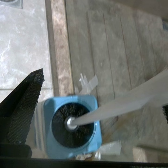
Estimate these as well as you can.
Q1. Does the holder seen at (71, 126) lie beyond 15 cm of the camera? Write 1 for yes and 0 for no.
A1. 1

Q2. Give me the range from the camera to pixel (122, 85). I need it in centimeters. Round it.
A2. 53 cm

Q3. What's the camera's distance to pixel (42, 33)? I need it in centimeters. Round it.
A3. 46 cm

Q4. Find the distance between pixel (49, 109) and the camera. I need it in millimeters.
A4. 249 mm

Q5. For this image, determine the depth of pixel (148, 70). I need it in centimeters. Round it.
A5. 61 cm

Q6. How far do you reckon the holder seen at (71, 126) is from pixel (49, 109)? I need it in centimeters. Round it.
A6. 5 cm

